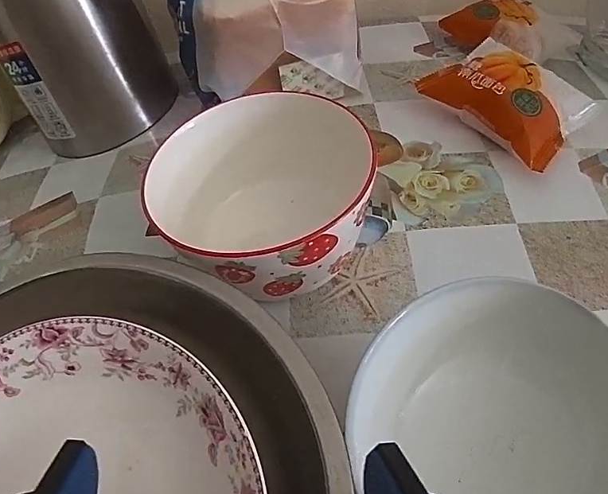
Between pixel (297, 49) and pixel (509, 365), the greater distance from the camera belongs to pixel (297, 49).
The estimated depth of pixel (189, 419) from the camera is 176 millimetres.
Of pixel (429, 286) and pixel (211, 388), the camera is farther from pixel (429, 286).
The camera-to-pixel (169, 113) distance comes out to 387 millimetres.
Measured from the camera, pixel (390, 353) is 172 millimetres away.
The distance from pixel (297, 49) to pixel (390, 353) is 212 millimetres.
